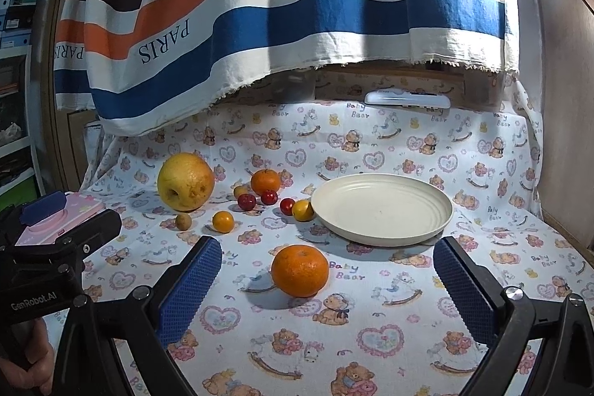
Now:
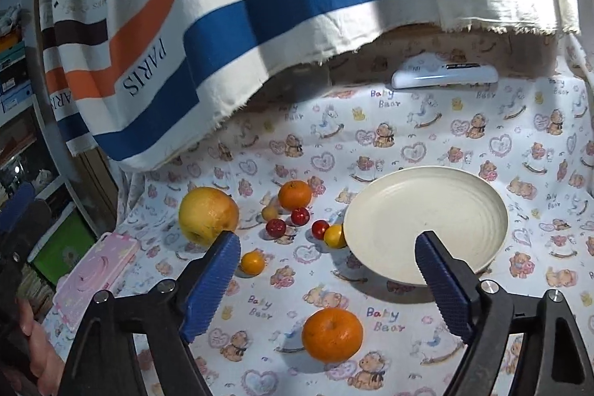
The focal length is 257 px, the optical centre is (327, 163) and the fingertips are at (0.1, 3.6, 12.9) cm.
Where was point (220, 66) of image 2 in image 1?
[240, 50]
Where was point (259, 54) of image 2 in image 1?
[268, 53]
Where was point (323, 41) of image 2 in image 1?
[322, 51]
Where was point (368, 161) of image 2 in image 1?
[334, 162]
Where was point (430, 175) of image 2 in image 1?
[387, 179]
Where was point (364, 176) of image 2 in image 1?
[329, 175]
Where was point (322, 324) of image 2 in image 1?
[294, 251]
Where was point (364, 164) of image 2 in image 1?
[330, 164]
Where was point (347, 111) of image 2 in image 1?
[325, 115]
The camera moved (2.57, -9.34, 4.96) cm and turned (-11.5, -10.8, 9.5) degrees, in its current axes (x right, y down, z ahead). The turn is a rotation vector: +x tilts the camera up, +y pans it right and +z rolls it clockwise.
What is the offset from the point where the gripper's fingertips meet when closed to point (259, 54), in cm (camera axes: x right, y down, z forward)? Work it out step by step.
In image 1: (268, 53)
Lens distortion: significant, but it mostly cancels in the depth
Without the rotation = (268, 53) rotated by (11.5, 10.8, -9.5) degrees = (291, -1)
Parallax in y = -1 − 54 = -55 px
Pixels from centre = -1 − 163 = -164 px
Depth = (focal length × move down − pixels from centre × move ahead) / parallax = (257 × (-9.34) − (-164) × 4.96) / (-55) = (-2400.38 − (-813.44)) / (-55) = -1586.94 / (-55) = 28.9 cm
Right of the camera ≈ -8.4 cm
Down from the camera ≈ -13.5 cm
From the fingertips = (right, down, depth) − fingertips = (-8.4, -13.5, 28.9) − (0.1, 3.6, 12.9) = (-8.5, -17.1, 16.0) cm
Is that point where the fingertips would close? no
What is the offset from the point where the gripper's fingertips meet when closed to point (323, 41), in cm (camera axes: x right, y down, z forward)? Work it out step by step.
In image 1: (322, 51)
Lens distortion: small
Without the rotation = (322, 51) rotated by (11.5, 10.8, -9.5) degrees = (347, -20)
Parallax in y = -20 − 41 = -61 px
Pixels from centre = -20 − 163 = -183 px
Depth = (focal length × move down − pixels from centre × move ahead) / parallax = (257 × (-9.34) − (-183) × 4.96) / (-61) = (-2400.38 − (-907.68)) / (-61) = -1492.7 / (-61) = 24.5 cm
Right of the camera ≈ -0.4 cm
Down from the camera ≈ -12.8 cm
From the fingertips = (right, down, depth) − fingertips = (-0.4, -12.8, 24.5) − (0.1, 3.6, 12.9) = (-0.5, -16.4, 11.6) cm
Is that point where the fingertips would close? no
